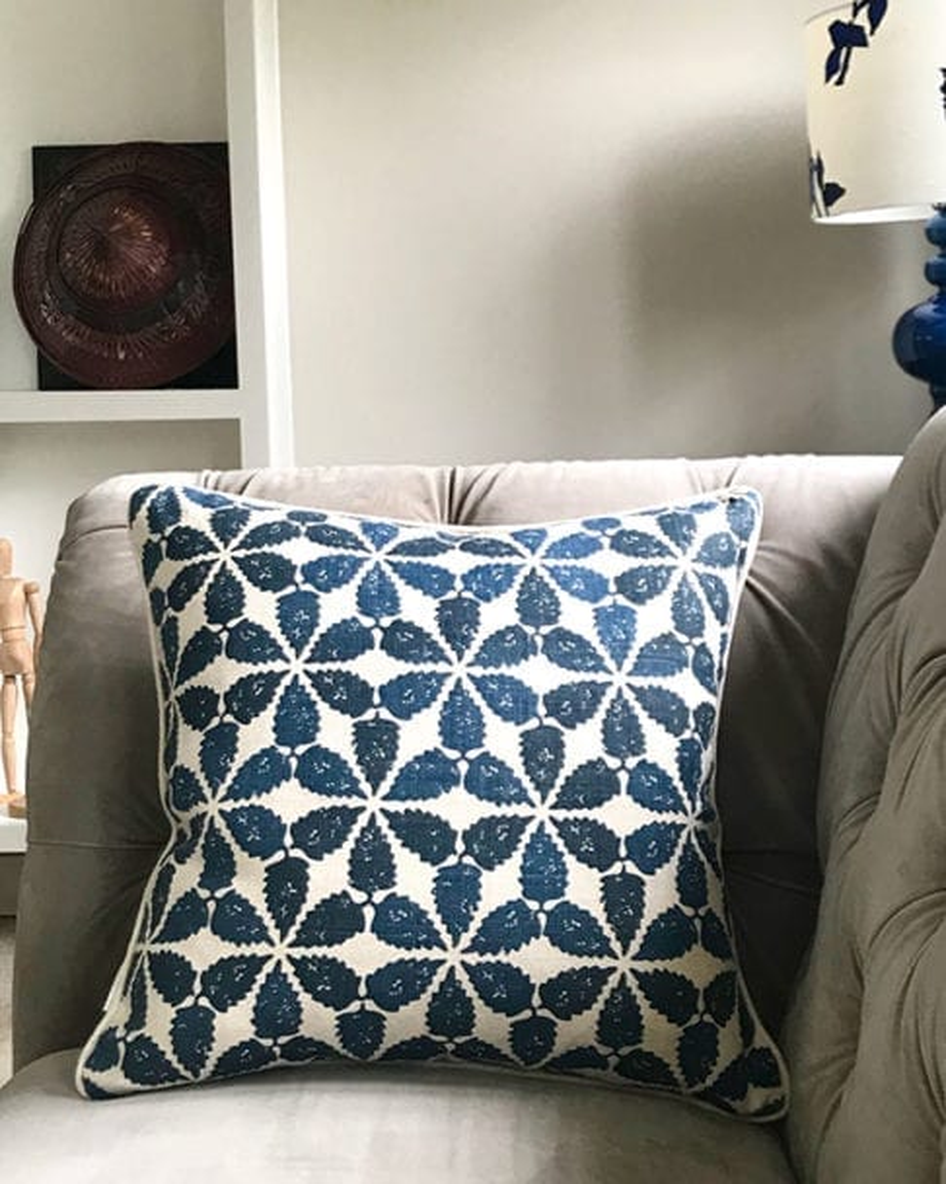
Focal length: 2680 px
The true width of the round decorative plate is 0.30 m.
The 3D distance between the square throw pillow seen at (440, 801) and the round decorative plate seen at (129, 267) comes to 1.39 m.
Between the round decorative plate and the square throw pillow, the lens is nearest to the square throw pillow.
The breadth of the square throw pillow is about 0.41 m.
